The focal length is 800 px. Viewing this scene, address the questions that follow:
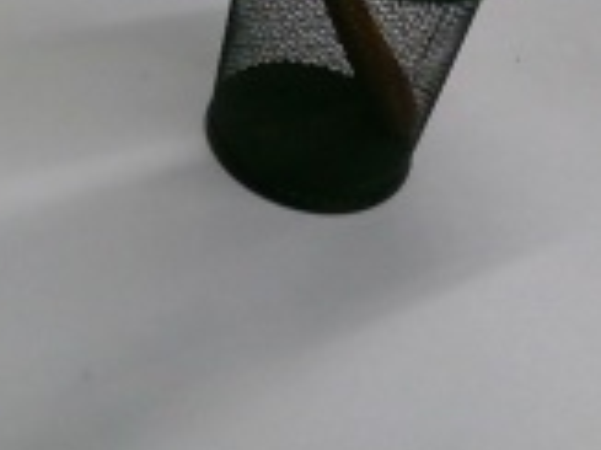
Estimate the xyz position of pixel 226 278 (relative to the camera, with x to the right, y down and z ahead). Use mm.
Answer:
(-24, 17, 265)

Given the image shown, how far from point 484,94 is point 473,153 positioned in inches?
1.78

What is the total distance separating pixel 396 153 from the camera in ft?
0.94

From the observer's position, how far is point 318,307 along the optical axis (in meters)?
0.27

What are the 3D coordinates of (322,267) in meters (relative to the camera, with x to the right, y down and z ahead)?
(0.008, 0.015, 0.277)

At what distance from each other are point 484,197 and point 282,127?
3.75 inches

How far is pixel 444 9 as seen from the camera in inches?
9.22

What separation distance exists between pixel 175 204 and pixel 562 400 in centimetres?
14.7

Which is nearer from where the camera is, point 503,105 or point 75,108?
point 75,108

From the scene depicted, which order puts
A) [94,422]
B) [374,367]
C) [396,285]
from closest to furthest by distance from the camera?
[94,422] → [374,367] → [396,285]

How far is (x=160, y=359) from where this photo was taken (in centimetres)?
23.9

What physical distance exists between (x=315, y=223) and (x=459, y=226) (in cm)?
5.8

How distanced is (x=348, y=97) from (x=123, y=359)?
108mm

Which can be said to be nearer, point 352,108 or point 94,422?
point 94,422

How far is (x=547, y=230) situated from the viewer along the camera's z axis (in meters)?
0.32

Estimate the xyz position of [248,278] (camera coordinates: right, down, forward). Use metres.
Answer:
(-0.017, 0.018, 0.267)

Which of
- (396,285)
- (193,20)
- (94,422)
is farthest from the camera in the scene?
(193,20)

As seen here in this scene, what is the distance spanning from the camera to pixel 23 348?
0.23 meters

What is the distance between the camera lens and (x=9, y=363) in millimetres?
227

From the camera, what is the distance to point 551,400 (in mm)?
263

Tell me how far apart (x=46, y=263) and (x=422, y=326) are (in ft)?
0.41

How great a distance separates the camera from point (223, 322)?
0.25m
